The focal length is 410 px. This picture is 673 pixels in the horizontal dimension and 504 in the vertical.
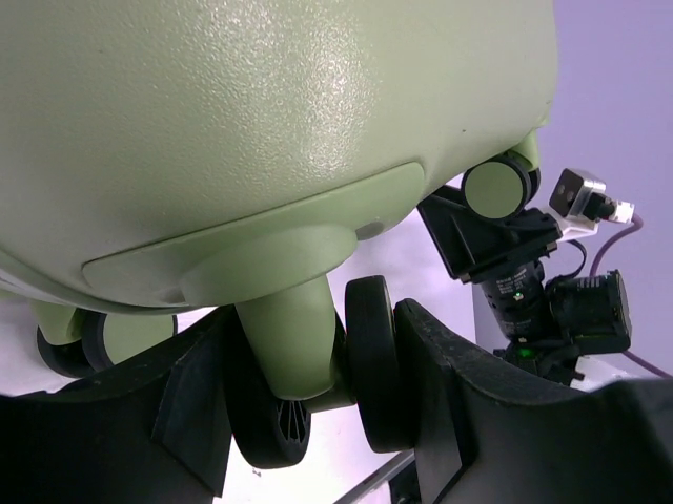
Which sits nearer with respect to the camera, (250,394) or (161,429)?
(161,429)

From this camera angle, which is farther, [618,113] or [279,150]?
[618,113]

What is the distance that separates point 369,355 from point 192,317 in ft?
0.736

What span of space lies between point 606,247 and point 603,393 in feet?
2.516

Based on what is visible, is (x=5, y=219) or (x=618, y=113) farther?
(x=618, y=113)

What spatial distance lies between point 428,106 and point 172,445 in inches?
3.52

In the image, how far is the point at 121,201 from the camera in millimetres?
76

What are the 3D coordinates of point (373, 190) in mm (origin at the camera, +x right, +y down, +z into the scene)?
(8, -16, 95)

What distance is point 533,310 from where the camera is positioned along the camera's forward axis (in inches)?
16.08

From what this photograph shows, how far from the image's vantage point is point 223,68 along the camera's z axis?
69 millimetres

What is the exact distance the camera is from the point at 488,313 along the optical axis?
78.7 cm

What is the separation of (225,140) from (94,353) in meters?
0.181

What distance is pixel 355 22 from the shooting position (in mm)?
75

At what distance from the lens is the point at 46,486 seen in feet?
0.166

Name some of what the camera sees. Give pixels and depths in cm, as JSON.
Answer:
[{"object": "black double wheel", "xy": [374, 369], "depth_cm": 11.3}, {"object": "shell", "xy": [263, 126], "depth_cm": 7.5}]

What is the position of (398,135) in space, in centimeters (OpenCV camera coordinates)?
(1.3, -2.7, 9.2)

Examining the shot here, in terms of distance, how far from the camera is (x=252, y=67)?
0.070 metres

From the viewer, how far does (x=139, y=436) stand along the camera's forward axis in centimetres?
6.6
